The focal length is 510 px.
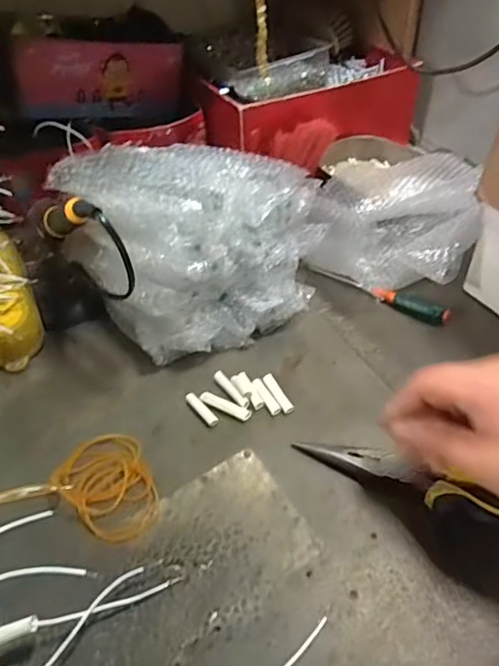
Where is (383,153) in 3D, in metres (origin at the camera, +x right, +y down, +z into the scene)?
(0.169, -0.225, 0.639)

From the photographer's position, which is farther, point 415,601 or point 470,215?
point 470,215

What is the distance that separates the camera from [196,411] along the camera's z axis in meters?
0.391

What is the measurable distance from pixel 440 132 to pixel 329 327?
401mm

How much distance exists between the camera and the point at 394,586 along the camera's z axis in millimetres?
299

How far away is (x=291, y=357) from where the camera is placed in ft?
1.417

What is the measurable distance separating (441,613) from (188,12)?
0.810m

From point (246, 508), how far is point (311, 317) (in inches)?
7.84

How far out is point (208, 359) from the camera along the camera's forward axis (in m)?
0.433

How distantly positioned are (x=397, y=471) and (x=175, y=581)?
0.156 meters

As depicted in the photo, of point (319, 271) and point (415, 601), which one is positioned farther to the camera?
point (319, 271)

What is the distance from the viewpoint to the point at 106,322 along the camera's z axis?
0.471 metres

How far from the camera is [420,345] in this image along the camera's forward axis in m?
0.437

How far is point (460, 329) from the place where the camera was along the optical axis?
0.448 meters

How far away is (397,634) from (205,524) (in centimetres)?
12.6

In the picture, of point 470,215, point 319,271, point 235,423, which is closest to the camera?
point 235,423

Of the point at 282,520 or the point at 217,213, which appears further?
the point at 217,213

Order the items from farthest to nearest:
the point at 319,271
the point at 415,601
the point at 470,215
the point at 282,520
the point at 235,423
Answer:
1. the point at 319,271
2. the point at 470,215
3. the point at 235,423
4. the point at 282,520
5. the point at 415,601

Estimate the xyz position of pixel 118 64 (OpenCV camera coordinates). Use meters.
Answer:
(-0.157, -0.322, 0.609)

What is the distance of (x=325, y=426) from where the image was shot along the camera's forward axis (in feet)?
1.239

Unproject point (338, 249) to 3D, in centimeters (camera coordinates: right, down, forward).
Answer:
(8.9, -8.4, 51.0)

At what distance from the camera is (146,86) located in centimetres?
64.3

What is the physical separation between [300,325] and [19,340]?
24.2 centimetres
